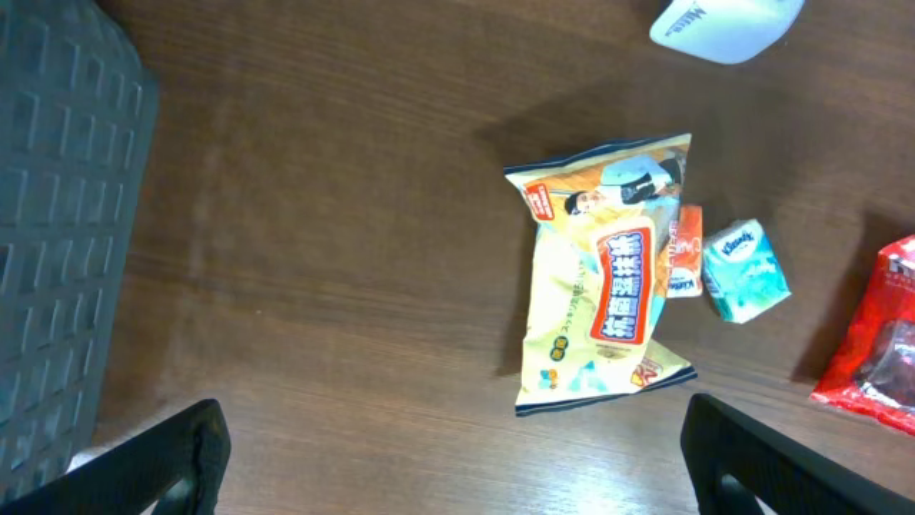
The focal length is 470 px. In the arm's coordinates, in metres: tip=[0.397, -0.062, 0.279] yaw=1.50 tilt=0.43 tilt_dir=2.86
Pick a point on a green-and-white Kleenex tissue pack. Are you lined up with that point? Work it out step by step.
Green-and-white Kleenex tissue pack: pixel (741, 269)
Spot straight below the gripper: (424, 288)
Error right in the picture ≈ 0.258 m
Error up in the picture ≈ 0.018 m
Picture right, in the arm's axes = (cos(yaw), sin(yaw)) = (cos(1.50), sin(1.50)) = (0.071, 0.997)
Picture up, in the arm's axes = (-sin(yaw), cos(yaw)) = (-0.997, 0.071)
Move = error right × picture right + error up × picture up = 0.258 × (0.071, 0.997) + 0.018 × (-0.997, 0.071) = (0.000, 0.259) m
New position = tip + move = (0.397, -0.062) + (0.000, 0.259) = (0.397, 0.197) m
Length of the move = √(0.000² + 0.259²) = 0.259 m
Lined up (within 0.02 m)? 0.259 ≥ 0.02, so no
